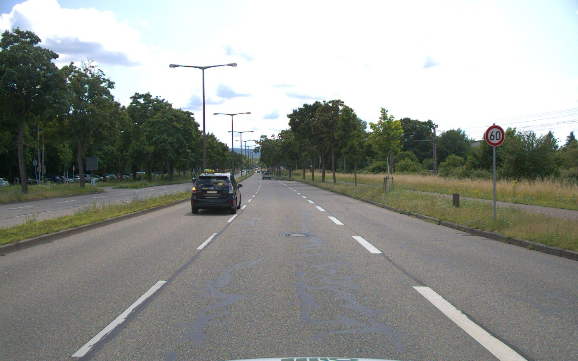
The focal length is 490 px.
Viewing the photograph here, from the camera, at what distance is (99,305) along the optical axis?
227 inches

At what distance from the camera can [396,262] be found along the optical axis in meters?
8.91

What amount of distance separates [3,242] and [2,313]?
4759 millimetres

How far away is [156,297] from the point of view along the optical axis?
20.3 ft

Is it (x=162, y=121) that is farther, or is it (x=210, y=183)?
(x=162, y=121)

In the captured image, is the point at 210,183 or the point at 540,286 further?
the point at 210,183

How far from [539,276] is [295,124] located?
6133 centimetres

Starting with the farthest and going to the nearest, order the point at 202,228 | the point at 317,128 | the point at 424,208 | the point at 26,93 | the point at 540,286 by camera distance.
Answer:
the point at 317,128 → the point at 26,93 → the point at 424,208 → the point at 202,228 → the point at 540,286

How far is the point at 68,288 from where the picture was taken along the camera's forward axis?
21.7ft

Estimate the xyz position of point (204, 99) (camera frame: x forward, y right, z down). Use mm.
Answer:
(40614, -7487, -6233)

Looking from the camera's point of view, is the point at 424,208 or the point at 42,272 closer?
the point at 42,272

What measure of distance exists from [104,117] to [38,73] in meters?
9.98

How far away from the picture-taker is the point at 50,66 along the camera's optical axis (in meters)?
35.8

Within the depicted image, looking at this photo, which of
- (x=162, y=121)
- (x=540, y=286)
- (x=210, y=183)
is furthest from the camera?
(x=162, y=121)

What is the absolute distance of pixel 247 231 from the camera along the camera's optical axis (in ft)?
43.9

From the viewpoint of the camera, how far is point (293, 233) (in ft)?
43.0

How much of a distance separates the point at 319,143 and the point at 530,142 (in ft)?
88.5

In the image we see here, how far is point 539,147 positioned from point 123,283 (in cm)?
4389

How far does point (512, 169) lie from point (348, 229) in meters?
35.0

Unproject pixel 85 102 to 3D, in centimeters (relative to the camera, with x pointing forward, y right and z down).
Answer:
(4702, -2009, -694)

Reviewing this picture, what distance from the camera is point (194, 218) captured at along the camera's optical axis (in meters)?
17.3

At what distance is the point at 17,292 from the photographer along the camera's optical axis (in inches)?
253

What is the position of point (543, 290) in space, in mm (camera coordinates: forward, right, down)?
(6910, 3557, 1532)
